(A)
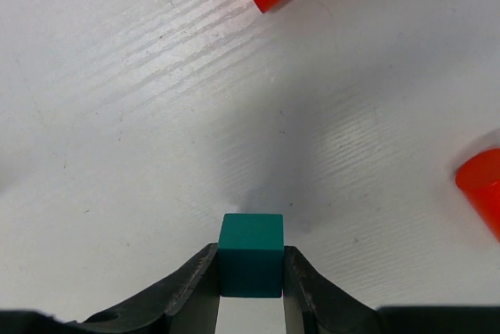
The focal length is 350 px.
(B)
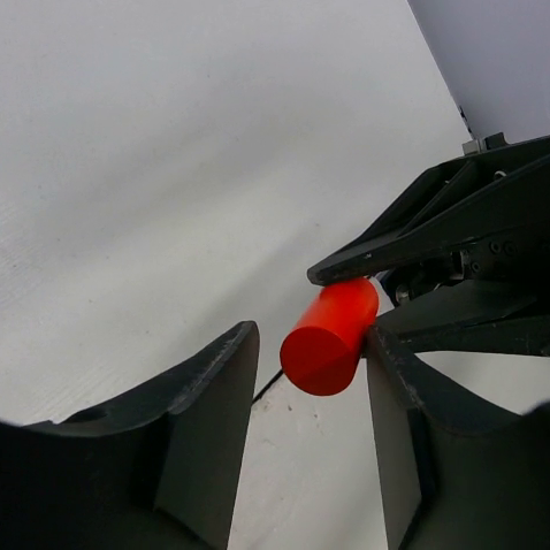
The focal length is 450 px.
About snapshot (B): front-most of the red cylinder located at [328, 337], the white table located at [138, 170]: the red cylinder
